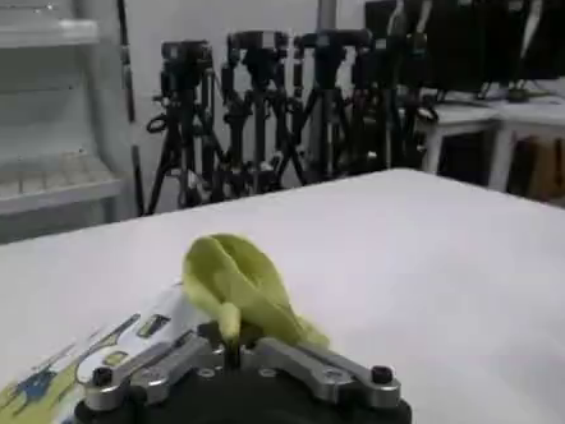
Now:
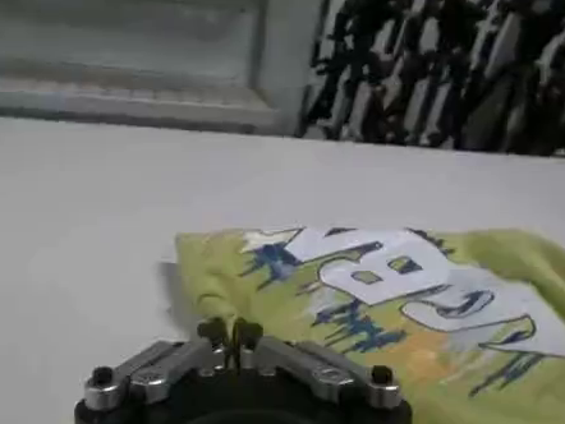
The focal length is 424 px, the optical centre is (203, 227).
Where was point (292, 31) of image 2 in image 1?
[113, 104]
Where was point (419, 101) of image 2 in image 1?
[252, 135]
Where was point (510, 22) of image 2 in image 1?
[307, 55]
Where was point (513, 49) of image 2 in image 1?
[314, 77]
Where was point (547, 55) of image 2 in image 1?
[342, 76]
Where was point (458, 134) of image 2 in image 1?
[294, 155]
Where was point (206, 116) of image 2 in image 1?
[51, 199]
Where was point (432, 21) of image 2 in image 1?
[240, 67]
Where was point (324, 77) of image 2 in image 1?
[164, 131]
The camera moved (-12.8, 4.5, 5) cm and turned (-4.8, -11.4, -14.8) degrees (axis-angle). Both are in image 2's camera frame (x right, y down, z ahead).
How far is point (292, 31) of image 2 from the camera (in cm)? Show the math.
Match in image 1: (113, 104)
Lens distortion: small
Without the rotation = (113, 104) rotated by (4.8, 11.4, 14.8) degrees = (236, 58)
Parallax in x = 236 - 292 = -56 px
Pixels from centre = 236 - 203 = 33 px
Depth = (focal length * move right - pixels from centre * move ahead) / parallax = (424 * (-12.8) - 33 * 5) / (-56) = (-5427.2 - 165) / (-56) = -5592.2 / (-56) = 99.9 cm
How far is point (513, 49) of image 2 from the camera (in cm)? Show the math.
Match in image 1: (314, 77)
Lens distortion: small
Without the rotation = (314, 77) rotated by (4.8, 11.4, 14.8) degrees = (460, 70)
Parallax in x = 460 - 513 = -53 px
Pixels from centre = 460 - 203 = 257 px
Depth = (focal length * move right - pixels from centre * move ahead) / parallax = (424 * (-12.8) - 257 * 5) / (-53) = (-5427.2 - 1285) / (-53) = -6712.2 / (-53) = 126.6 cm
